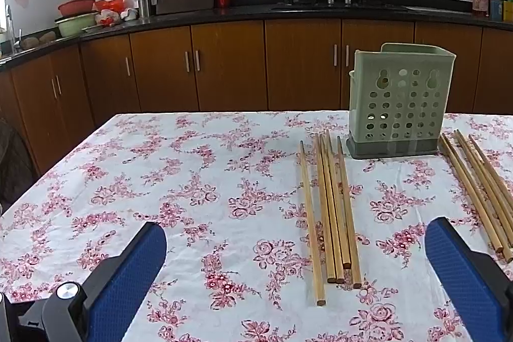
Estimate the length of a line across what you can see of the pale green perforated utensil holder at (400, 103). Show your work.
True size ≈ 15.5 cm
Edges: (398, 156), (403, 43)
Size in pixels = √((403 - 398)² + (156 - 43)²) = 113 px
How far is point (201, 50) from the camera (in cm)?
150.9
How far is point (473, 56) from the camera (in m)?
1.474
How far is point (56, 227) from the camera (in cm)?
26.2
